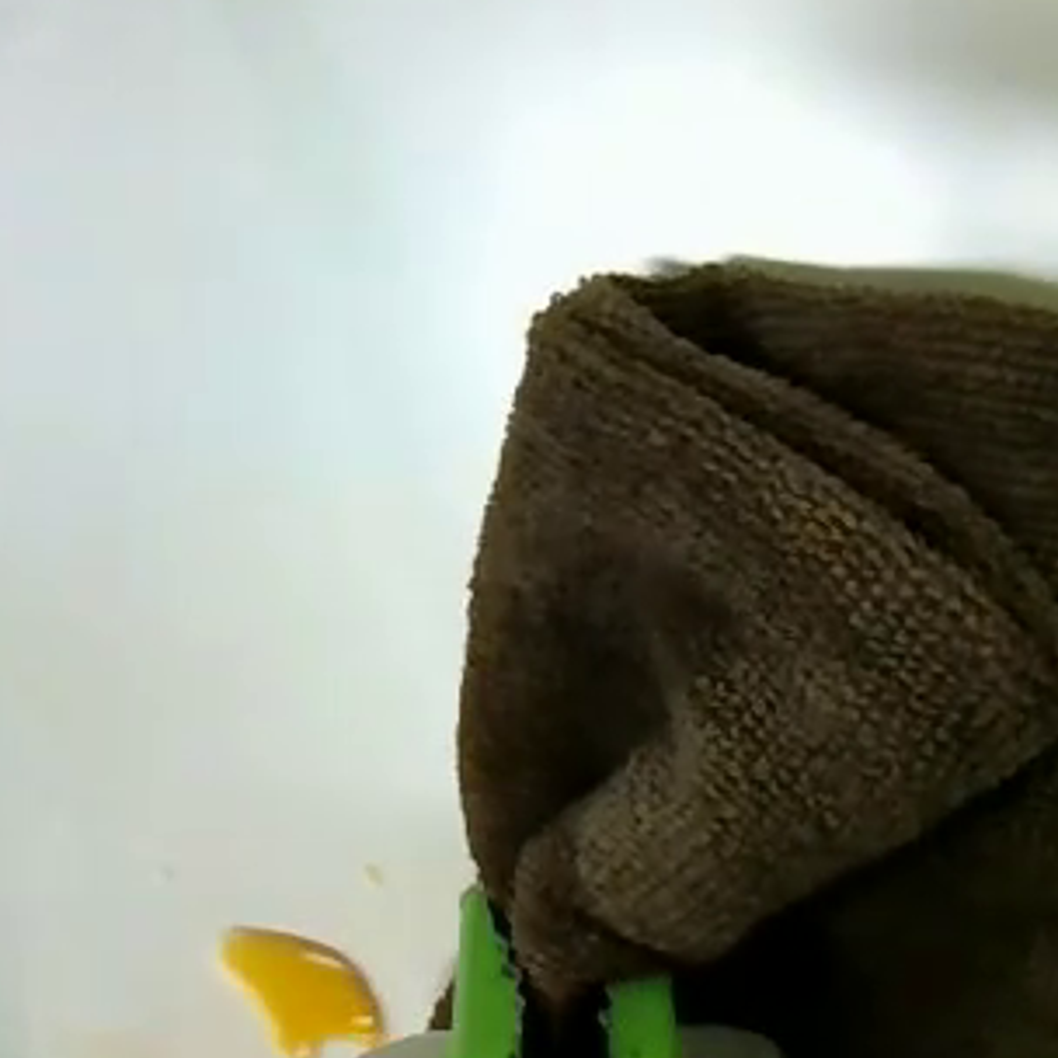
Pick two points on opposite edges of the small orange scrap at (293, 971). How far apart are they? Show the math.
Actual size: about 2.4 cm
Edges: (266, 929), (342, 1046)
Size in the image = sqrt((342 - 266)^2 + (1046 - 929)^2) = 140 px
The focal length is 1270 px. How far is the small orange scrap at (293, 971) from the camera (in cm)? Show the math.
Depth = focal length * actual size / size in the image = 1270 * 2.4 / 140 = 21.8 cm
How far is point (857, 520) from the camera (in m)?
0.106
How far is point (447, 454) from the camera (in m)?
0.164
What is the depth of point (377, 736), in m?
0.184
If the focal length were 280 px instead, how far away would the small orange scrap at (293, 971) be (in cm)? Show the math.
Depth = focal length * actual size / size in the image = 280 * 2.4 / 140 = 4.8 cm
